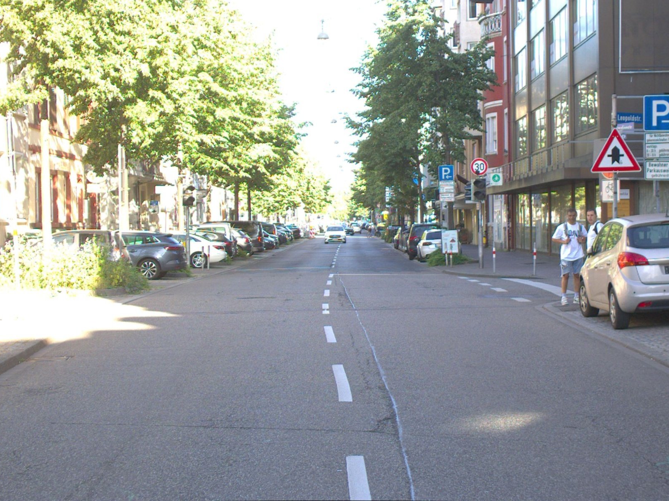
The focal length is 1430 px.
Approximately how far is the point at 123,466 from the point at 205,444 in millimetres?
1014

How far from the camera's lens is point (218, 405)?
39.6ft

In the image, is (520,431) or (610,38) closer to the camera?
(520,431)

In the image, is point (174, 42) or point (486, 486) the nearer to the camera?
point (486, 486)

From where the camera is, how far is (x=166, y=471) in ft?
29.3

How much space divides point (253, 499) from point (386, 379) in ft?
19.5

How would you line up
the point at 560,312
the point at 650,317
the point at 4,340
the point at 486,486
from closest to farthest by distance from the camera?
the point at 486,486 < the point at 4,340 < the point at 650,317 < the point at 560,312

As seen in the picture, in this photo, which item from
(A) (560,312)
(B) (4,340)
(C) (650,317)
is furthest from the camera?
(A) (560,312)

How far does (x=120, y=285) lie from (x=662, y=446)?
23324 mm

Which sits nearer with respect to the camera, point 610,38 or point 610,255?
point 610,255

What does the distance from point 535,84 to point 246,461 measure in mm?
59556

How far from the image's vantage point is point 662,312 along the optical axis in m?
20.6

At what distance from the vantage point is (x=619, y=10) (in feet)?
149

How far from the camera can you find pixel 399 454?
9561 millimetres

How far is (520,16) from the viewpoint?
231 ft

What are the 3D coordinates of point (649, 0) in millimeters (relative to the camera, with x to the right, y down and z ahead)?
(9931, -7860, 45258)

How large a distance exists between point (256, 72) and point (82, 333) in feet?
129

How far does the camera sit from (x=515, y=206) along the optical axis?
75579 millimetres

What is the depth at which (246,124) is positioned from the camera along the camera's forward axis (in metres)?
60.9

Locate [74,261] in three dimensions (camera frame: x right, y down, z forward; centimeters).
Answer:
(-578, 25, 3177)

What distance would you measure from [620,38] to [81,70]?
64.3 ft

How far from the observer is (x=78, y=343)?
1848 centimetres

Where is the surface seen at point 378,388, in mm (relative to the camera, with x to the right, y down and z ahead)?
(402, 1256, 13075)
